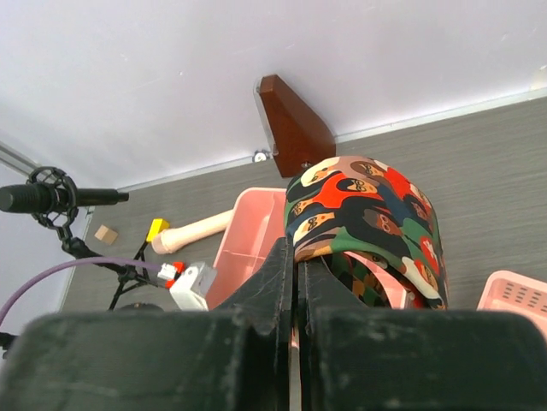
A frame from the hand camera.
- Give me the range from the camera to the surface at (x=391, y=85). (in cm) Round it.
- ~63 centimeters
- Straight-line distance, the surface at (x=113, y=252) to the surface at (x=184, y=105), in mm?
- ~377 millimeters
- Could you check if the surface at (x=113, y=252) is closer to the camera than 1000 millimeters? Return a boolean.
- true
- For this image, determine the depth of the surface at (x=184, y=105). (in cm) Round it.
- ~71 centimeters
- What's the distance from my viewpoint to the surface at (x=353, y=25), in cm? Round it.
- ~54 centimeters
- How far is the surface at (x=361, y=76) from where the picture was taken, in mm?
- ~617 millimeters
